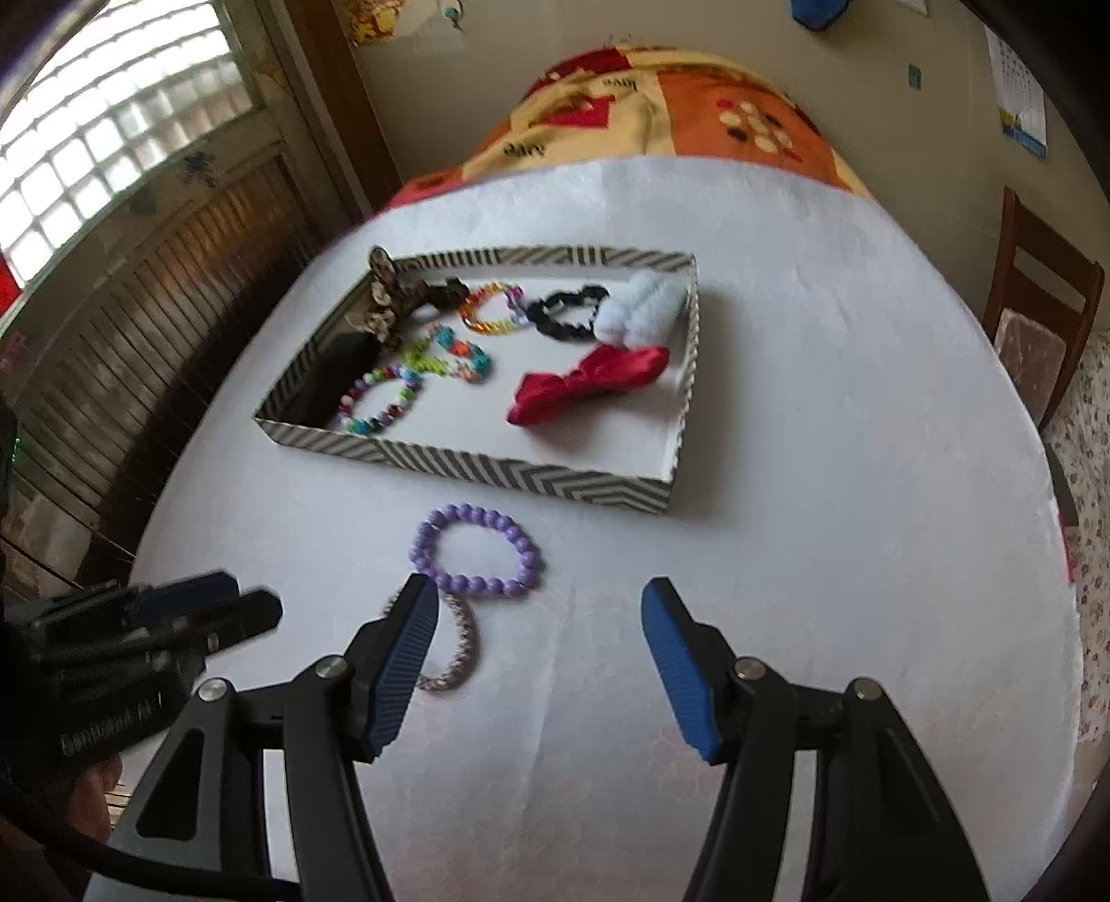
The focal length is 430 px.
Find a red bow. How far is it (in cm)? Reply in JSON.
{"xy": [607, 370], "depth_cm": 26.0}
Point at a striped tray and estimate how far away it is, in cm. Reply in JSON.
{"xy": [637, 492], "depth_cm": 21.4}
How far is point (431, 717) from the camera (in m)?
0.192
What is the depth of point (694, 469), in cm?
24.2
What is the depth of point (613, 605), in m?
0.209
